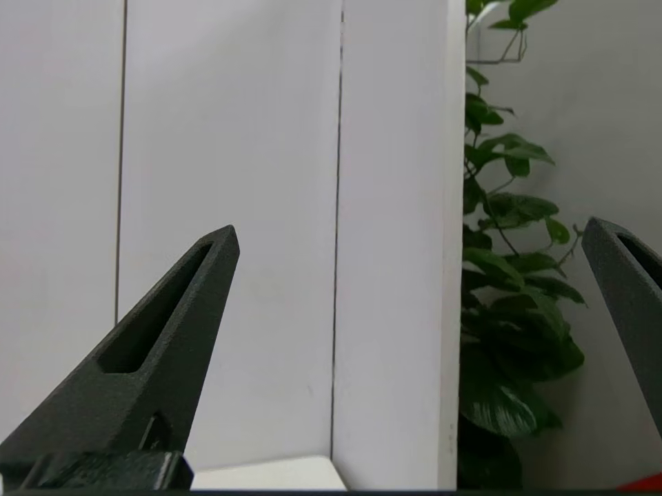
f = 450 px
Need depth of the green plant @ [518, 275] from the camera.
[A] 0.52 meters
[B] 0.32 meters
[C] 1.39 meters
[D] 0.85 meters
D
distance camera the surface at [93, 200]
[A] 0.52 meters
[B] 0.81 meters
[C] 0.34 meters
B
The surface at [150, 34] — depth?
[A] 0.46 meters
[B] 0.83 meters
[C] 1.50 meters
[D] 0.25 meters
B
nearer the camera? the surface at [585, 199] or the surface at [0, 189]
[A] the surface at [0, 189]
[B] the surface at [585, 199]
A
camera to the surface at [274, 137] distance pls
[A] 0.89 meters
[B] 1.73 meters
A
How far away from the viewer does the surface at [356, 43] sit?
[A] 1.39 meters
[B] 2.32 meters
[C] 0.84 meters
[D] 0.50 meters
C
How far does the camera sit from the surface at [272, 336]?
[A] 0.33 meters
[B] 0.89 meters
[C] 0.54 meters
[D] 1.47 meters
B
